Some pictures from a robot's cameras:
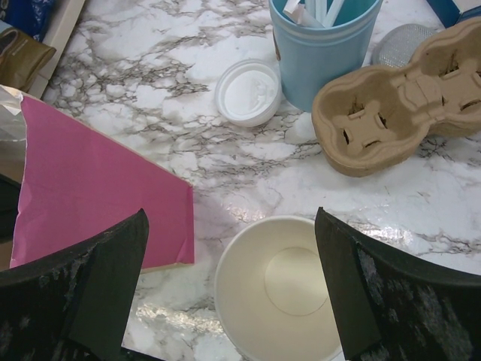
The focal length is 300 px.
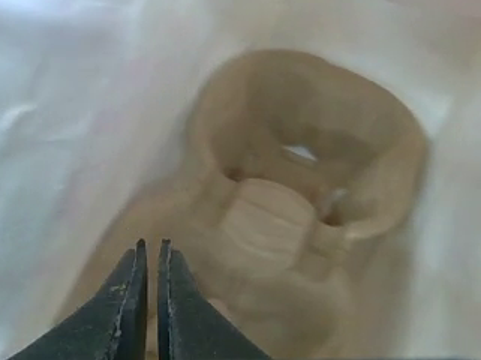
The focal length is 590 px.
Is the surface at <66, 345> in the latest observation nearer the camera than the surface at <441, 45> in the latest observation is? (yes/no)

yes

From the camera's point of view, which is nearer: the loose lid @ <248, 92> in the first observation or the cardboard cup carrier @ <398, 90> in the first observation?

Looking at the loose lid @ <248, 92> in the first observation and the cardboard cup carrier @ <398, 90> in the first observation, what sits nearer the lens is the cardboard cup carrier.

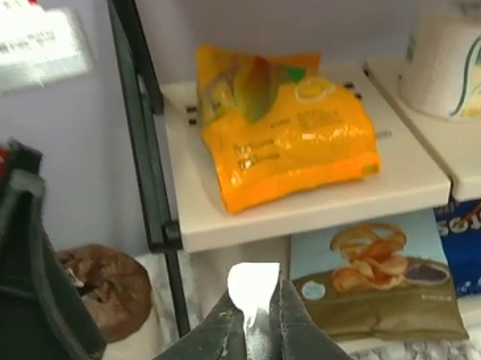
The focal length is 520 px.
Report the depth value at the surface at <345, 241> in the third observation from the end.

The estimated depth of the surface at <345, 241> in the third observation from the end from the camera is 108 mm.

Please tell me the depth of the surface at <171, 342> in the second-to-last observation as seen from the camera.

The surface at <171, 342> in the second-to-last observation is at a depth of 87 mm.

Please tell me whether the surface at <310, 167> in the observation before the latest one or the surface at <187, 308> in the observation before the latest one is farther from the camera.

From the camera's viewpoint, the farther of the surface at <310, 167> in the observation before the latest one and the surface at <187, 308> in the observation before the latest one is the surface at <310, 167> in the observation before the latest one.

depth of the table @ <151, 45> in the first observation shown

Relative to the camera, the table @ <151, 45> in the first observation shown sits at a depth of 498 mm.

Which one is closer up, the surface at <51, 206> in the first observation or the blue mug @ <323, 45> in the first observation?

The surface at <51, 206> in the first observation and the blue mug @ <323, 45> in the first observation differ in depth, and the closer of them is the surface at <51, 206> in the first observation.

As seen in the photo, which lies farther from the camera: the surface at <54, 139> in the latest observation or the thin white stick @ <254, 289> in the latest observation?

Of the two, the surface at <54, 139> in the latest observation and the thin white stick @ <254, 289> in the latest observation, the farther is the surface at <54, 139> in the latest observation.

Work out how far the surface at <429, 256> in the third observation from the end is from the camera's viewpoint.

The estimated depth of the surface at <429, 256> in the third observation from the end from the camera is 336 mm.

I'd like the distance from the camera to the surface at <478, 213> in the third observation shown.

The range from the camera to the surface at <478, 213> in the third observation shown is 627 mm.

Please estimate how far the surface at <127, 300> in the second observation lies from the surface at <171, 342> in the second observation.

The Euclidean distance from the surface at <127, 300> in the second observation to the surface at <171, 342> in the second observation measures 21 mm.

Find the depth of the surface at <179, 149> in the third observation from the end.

The photo places the surface at <179, 149> in the third observation from the end at a depth of 437 mm.

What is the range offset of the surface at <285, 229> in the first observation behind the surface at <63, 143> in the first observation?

The distance from the camera to the surface at <285, 229> in the first observation exceeds that to the surface at <63, 143> in the first observation by 38 mm.

